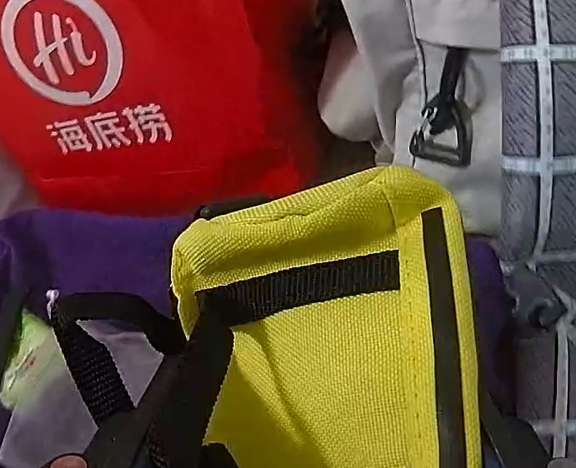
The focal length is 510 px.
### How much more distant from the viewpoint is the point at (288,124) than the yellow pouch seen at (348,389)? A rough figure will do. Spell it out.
twenty centimetres

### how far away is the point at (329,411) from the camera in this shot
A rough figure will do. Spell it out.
ten centimetres

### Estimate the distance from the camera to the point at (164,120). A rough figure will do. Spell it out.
twenty-nine centimetres

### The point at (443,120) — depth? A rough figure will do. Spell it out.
twenty-five centimetres

